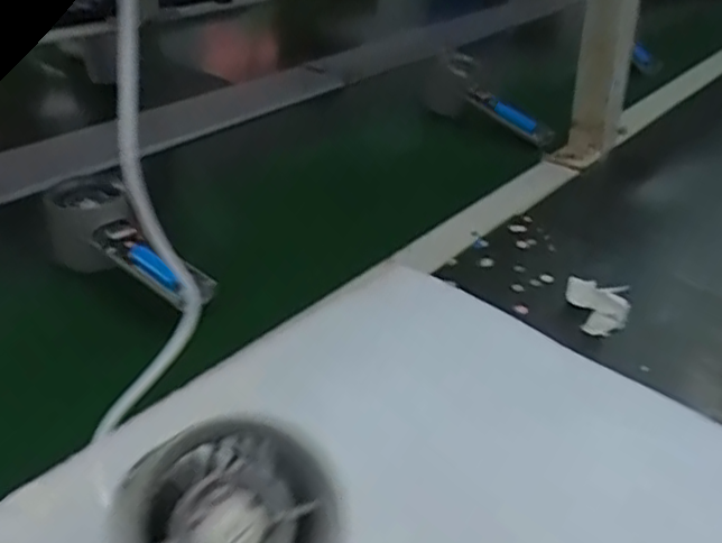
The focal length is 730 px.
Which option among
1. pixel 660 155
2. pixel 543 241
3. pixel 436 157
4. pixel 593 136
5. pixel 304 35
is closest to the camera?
pixel 543 241

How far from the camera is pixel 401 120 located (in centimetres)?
84.0

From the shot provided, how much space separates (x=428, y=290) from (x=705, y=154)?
2.052 feet

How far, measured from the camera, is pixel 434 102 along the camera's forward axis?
82.4 cm

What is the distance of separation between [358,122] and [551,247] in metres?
0.335

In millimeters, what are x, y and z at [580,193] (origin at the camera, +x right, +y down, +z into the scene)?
(204, -72, 683)

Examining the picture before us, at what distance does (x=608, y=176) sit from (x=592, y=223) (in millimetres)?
111

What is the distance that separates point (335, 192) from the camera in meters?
0.862

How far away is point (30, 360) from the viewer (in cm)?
55.3

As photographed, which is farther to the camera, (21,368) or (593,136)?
(593,136)

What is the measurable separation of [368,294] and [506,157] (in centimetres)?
35.0

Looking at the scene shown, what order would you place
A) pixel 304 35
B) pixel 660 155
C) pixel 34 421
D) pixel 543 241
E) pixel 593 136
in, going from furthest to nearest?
pixel 304 35 > pixel 660 155 > pixel 593 136 > pixel 543 241 > pixel 34 421

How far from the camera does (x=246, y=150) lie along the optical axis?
34.20 inches

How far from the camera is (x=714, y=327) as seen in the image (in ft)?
1.740

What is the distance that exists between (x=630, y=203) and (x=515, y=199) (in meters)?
0.109

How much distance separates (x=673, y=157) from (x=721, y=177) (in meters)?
0.066

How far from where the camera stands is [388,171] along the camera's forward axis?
2.775ft

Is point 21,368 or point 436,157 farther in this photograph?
point 436,157

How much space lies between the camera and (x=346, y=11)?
1.517 m

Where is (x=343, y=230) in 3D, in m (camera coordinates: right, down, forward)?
(-0.021, -0.048, 0.869)

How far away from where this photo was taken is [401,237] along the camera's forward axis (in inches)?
33.55

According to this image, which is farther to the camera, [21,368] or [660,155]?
[660,155]

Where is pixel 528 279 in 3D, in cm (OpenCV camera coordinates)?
(12.6, 0.6, 55.4)
